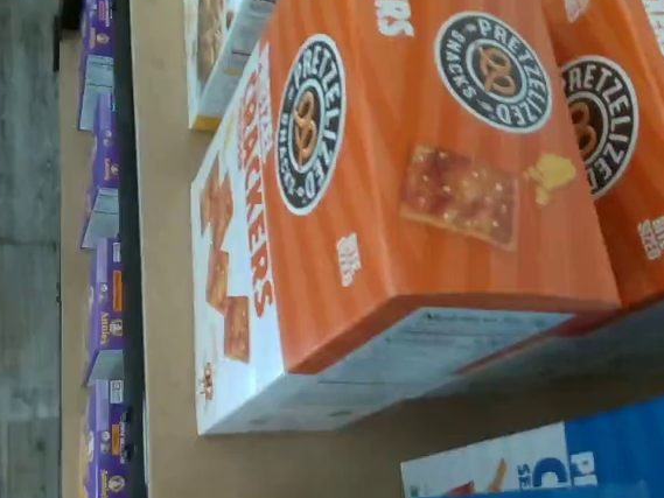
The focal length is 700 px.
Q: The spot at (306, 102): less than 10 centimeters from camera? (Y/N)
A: N.
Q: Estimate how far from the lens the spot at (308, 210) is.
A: Approximately 21.7 centimeters.
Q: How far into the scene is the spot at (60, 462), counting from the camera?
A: Approximately 96.5 centimeters.
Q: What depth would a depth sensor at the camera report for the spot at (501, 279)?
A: Approximately 17.6 centimeters.
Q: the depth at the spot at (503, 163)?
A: Approximately 19.3 centimeters.
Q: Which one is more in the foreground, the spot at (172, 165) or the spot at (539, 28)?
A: The spot at (539, 28).
